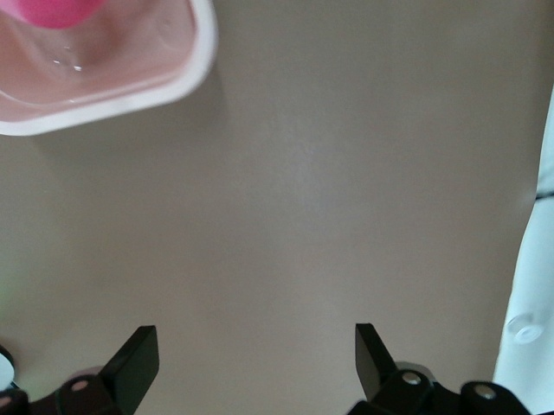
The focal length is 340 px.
In the image seen by the wrist camera, must the arm shift upward or downward to aim at the pink plush? Reply in plain English. Looks like up.
What is the depth gap between the gripper fingertips and the pink plush, along the approach direction only? Reply in plain English. I'd say 16.3 centimetres.
Left of the end effector or right of it, where's the pink plush? Reply in plain English. I'd say left.
